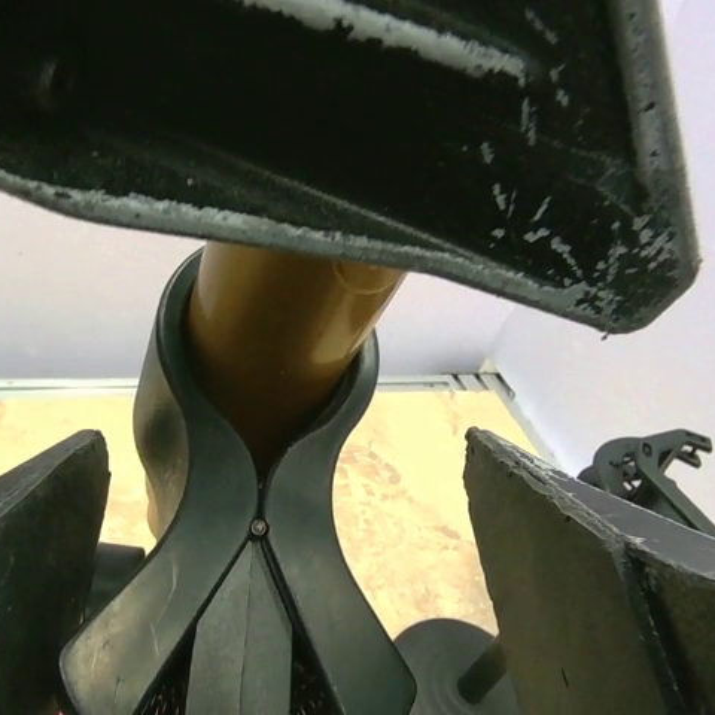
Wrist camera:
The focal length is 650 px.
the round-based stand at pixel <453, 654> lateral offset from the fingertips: Right 4.3 inches
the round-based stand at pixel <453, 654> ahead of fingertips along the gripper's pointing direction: 2.9 inches
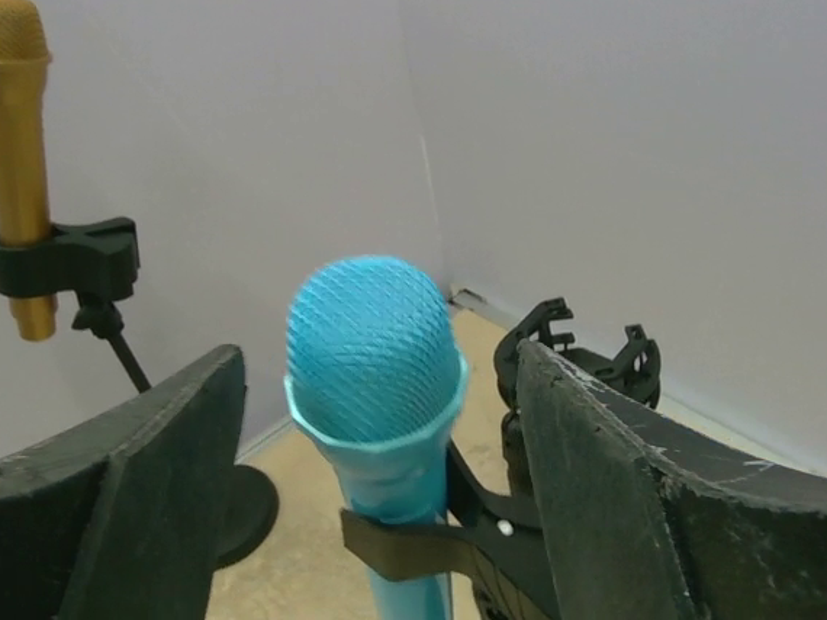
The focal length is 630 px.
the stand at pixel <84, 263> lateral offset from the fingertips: Left 7.9 inches
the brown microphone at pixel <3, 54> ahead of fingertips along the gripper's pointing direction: 9.7 inches
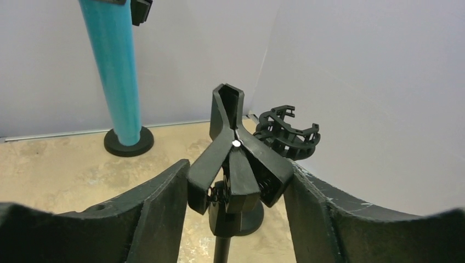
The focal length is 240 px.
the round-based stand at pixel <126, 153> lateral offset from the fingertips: Left 9.5 inches
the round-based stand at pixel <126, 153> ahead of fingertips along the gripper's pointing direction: 9.8 inches
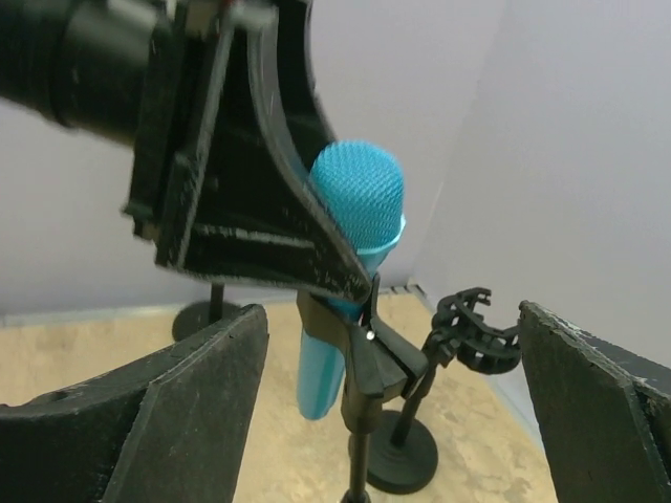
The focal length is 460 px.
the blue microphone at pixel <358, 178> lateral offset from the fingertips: Left 0.5 inches
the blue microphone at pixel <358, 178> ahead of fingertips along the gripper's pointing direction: 2.9 inches
